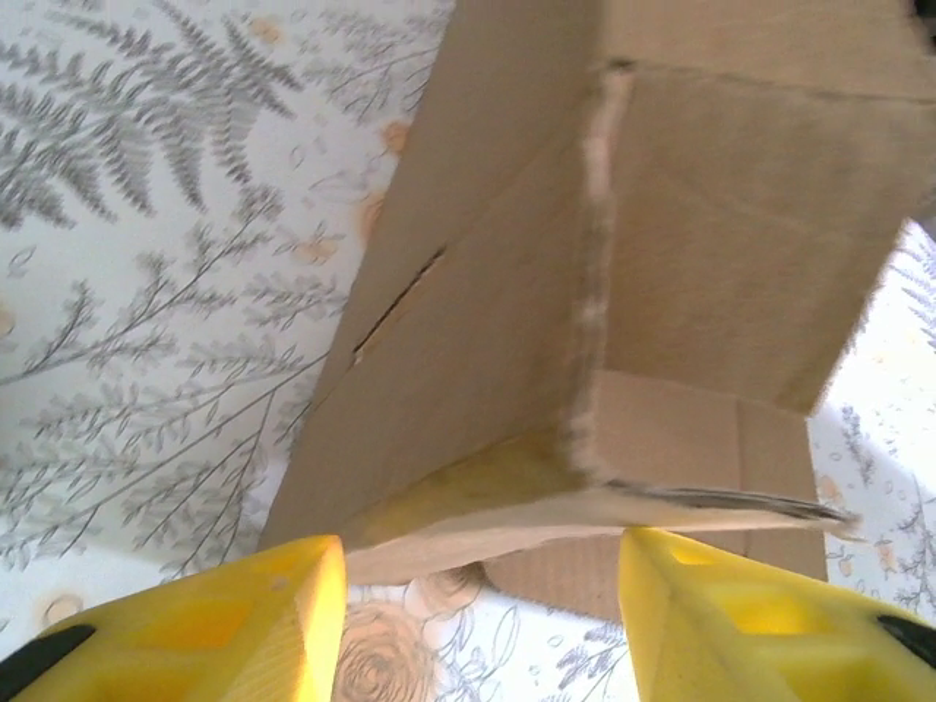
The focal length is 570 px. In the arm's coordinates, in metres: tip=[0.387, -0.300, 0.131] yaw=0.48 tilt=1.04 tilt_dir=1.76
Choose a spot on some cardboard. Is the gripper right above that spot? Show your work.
Cardboard: at (648, 201)
Where the gripper would land: (335, 617)
Error right in the picture ≈ 0.010 m
Error up in the picture ≈ 0.047 m
Picture right, in the arm's axes = (cos(yaw), sin(yaw)) = (cos(0.48), sin(0.48)) = (0.887, 0.462)
Picture up, in the arm's axes = (-sin(yaw), cos(yaw)) = (-0.462, 0.887)
Move = error right · picture right + error up · picture up = 0.010 · (0.887, 0.462) + 0.047 · (-0.462, 0.887) = (-0.013, 0.046) m
Target = tip + move = (0.387, -0.300) + (-0.013, 0.046) = (0.374, -0.254) m
Distance to move = √((-0.013)² + 0.046²) = 0.048 m
Lined up (within 0.02 m)? 0.048 ≥ 0.02, so no
